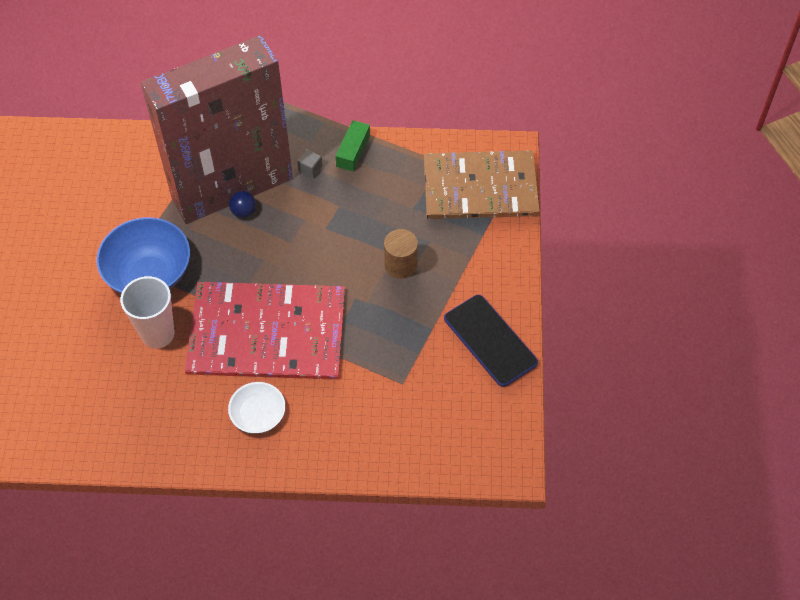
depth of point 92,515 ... 2.71 m
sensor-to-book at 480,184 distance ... 2.04 m
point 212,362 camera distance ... 1.88 m
